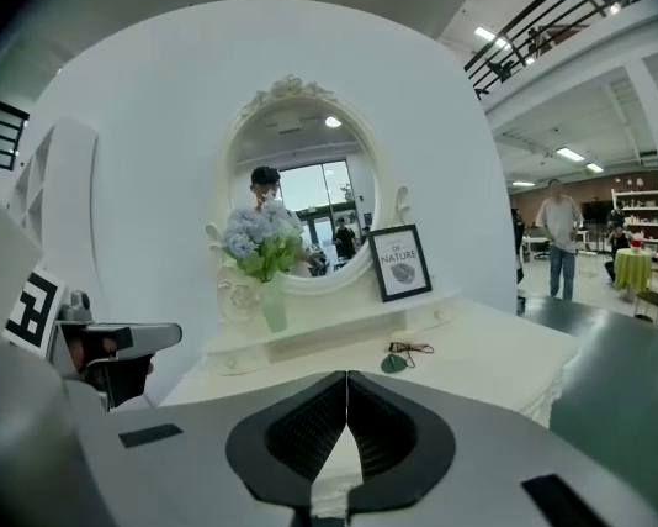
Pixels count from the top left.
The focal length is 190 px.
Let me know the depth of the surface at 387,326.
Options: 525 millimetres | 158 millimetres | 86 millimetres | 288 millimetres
525 millimetres
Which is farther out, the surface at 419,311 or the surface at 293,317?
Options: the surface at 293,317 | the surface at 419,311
the surface at 293,317
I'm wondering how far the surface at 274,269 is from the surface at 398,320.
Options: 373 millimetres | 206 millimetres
373 millimetres
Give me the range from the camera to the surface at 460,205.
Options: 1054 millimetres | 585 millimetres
585 millimetres
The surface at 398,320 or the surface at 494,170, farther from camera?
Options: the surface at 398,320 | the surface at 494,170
the surface at 494,170
